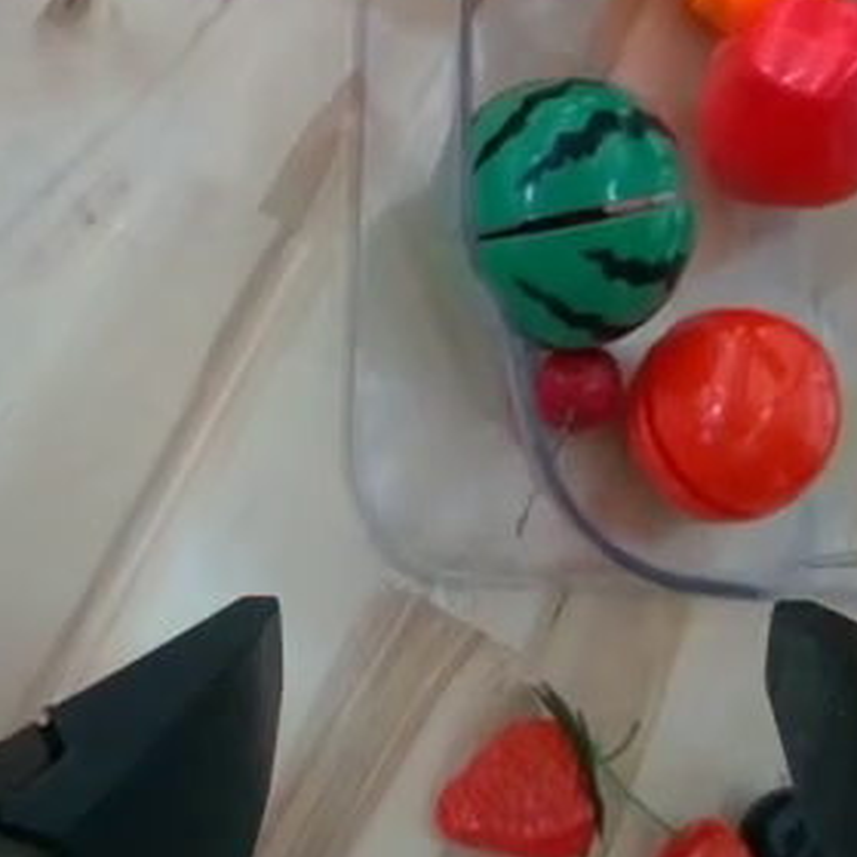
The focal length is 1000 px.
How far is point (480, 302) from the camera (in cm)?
26.5
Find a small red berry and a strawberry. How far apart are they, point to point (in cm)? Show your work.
Small red berry: pixel (575, 385), depth ≈ 25.0 cm
Strawberry: pixel (523, 812), depth ≈ 21.9 cm
Difference across the image ≈ 9.8 cm
Depth difference = 25.0 - 21.9 = 3.1 cm
Total distance = √(difference across the image² + depth difference²) = √(9.8² + 3.1²) = 10.3 cm
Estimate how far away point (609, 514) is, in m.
0.27
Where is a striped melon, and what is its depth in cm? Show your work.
Pixel: (585, 213)
Edges: (583, 81), (583, 345)
Apparent span = 345 - 81 = 264 px
True span ≈ 5.9 cm
Depth = focal length · true span / apparent span = 1000 · 5.9 / 264 = 22.3 cm
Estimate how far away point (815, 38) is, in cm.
25.7
